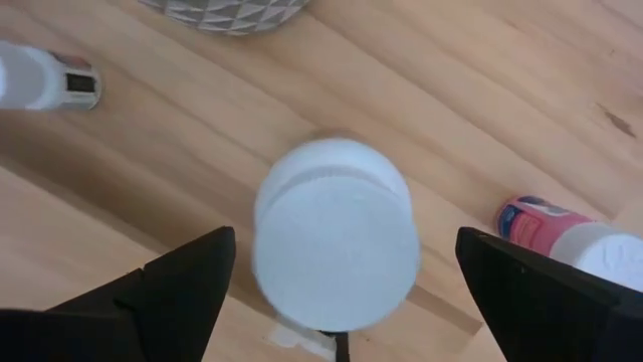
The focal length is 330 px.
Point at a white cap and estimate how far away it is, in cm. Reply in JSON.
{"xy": [338, 242], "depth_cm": 10.1}
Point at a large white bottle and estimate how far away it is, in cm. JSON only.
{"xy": [50, 80], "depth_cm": 17.6}
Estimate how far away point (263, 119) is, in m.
0.225
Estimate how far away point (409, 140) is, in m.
0.226
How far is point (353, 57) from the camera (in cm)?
21.6
